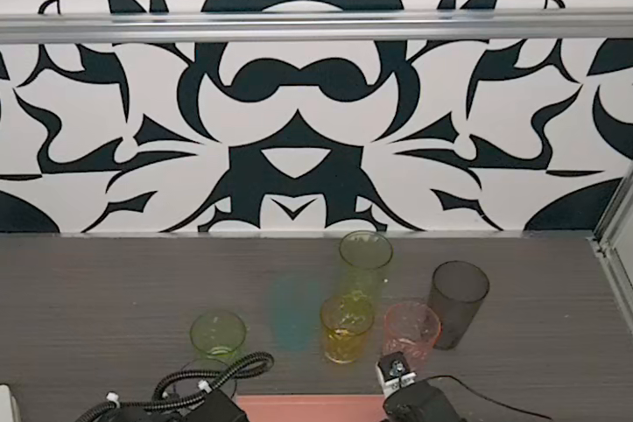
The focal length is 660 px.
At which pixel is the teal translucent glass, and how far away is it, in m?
(295, 295), 1.050 m
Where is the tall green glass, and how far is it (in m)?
(364, 254), 1.046 m
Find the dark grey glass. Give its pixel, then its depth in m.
(460, 288), 0.992 m
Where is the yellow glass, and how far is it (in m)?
(352, 315), 1.052 m
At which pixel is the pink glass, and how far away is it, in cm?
(414, 327), 105.0 cm
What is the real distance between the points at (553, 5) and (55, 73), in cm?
74.7
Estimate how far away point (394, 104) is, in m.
1.087
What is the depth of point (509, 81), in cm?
106.3
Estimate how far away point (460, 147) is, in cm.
114.7
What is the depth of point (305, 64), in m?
1.029
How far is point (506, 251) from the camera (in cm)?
128.4
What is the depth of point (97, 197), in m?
1.214
